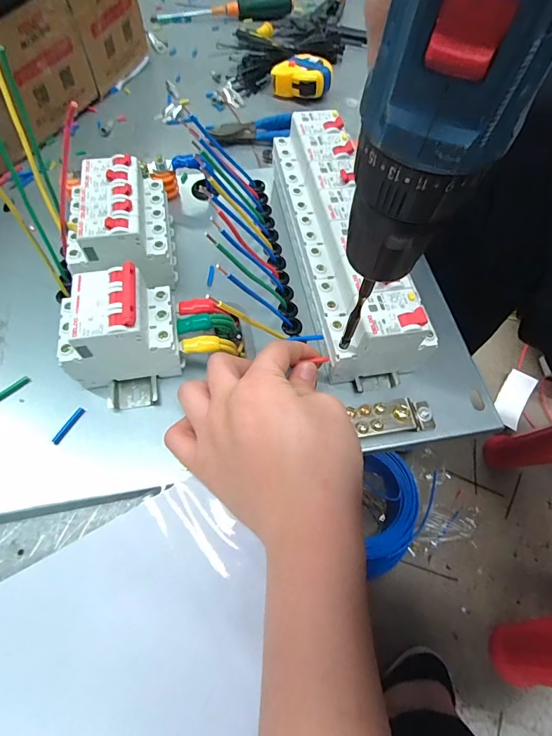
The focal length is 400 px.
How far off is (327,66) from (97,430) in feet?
1.792

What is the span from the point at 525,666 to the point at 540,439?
315 mm

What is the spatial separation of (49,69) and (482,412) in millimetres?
567

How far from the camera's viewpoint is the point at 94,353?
0.870 feet

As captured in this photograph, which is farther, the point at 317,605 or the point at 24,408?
the point at 24,408

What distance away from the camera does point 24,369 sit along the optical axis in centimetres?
31.0

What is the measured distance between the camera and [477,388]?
32.2cm

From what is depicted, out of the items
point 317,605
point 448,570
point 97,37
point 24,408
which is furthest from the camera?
point 448,570

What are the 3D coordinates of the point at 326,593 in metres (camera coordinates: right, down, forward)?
(0.022, 0.095, 0.168)

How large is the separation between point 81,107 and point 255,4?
0.373 metres

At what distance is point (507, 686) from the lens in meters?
0.596

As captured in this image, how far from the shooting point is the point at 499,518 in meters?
0.708

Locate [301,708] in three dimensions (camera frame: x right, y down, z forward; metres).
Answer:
(0.009, 0.125, 0.145)

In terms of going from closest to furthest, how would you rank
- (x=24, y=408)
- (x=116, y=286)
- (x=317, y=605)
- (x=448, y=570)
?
(x=317, y=605) < (x=116, y=286) < (x=24, y=408) < (x=448, y=570)

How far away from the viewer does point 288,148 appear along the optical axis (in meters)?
0.379

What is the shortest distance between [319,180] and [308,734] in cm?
34.0

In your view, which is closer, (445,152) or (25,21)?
(445,152)

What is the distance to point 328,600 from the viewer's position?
16.6cm

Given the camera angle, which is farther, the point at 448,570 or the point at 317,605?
the point at 448,570

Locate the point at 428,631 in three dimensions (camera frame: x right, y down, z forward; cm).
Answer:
(23.6, 41.0, 61.8)

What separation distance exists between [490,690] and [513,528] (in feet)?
0.814

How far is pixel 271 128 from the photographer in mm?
495

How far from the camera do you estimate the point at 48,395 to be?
30.3cm
